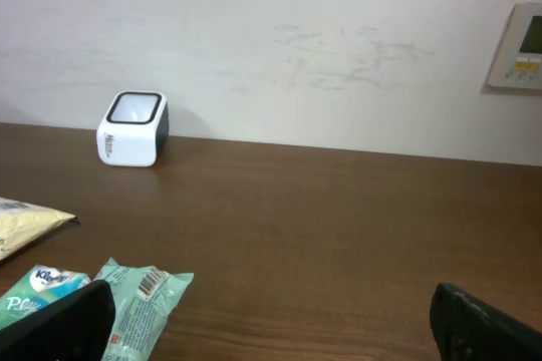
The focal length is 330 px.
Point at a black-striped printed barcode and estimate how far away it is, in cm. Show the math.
Pixel: (152, 281)
Edges: (141, 294), (160, 271)
Span in the image = √((160 - 141)² + (294 - 271)²) = 30 px
Actual span ≈ 2.3 cm
Distance from the camera = focal length · actual span / span in the image = 330 · 2.3 / 30 = 25.3 cm
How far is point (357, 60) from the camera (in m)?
0.553
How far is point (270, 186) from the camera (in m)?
0.499
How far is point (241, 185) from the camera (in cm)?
49.6
